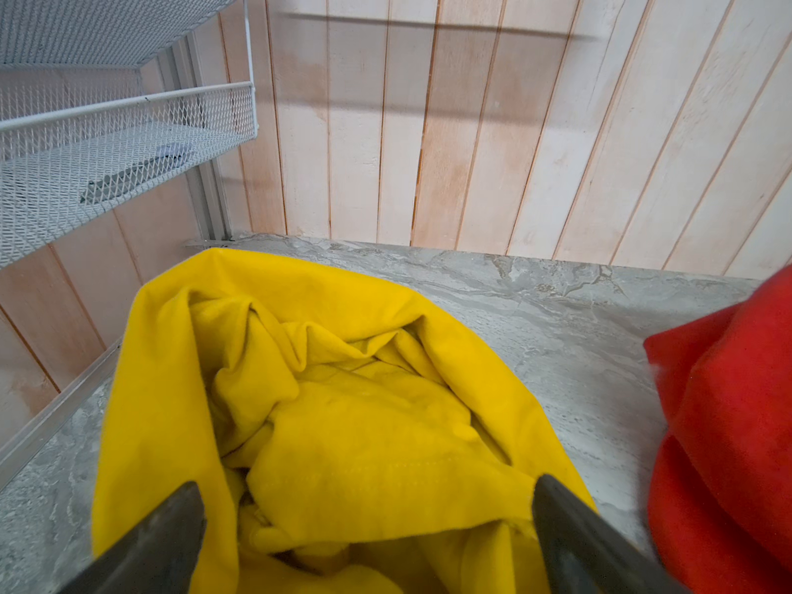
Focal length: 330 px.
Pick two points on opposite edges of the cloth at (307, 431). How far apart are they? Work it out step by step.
Real size: about 20.1 cm
Edge pixels: (107, 408), (570, 463)
Size in the image = sqrt((570 - 107)^2 + (463 - 408)^2) = 466 px
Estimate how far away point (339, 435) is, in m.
0.127
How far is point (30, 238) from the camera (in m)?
0.151
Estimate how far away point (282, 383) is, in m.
0.136
